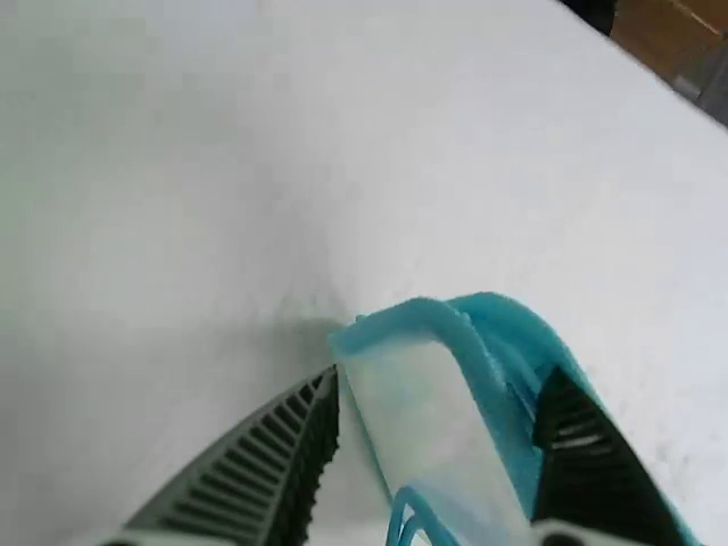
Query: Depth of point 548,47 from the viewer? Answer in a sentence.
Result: Point 548,47 sits 40 cm from the camera.
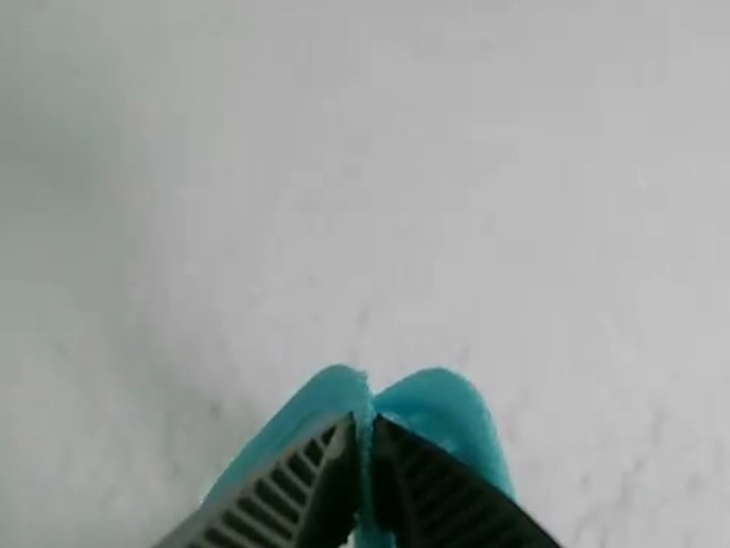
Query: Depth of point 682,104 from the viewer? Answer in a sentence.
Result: Point 682,104 sits 32 cm from the camera.
